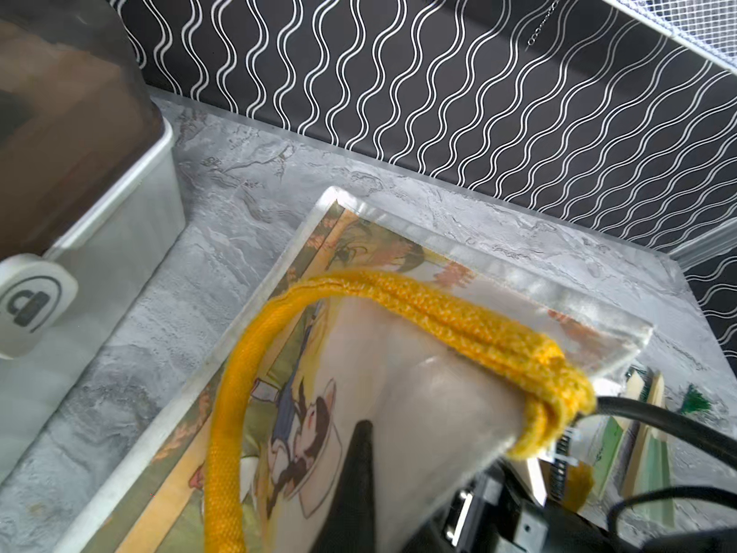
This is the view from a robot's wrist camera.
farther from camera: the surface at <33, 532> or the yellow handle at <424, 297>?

The surface at <33, 532>.

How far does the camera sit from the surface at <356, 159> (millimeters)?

511 mm.

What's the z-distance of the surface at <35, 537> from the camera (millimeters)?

239 mm.

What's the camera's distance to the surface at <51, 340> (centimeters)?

22.5 cm.

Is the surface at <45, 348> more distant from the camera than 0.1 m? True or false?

True.

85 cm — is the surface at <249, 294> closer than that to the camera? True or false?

True.

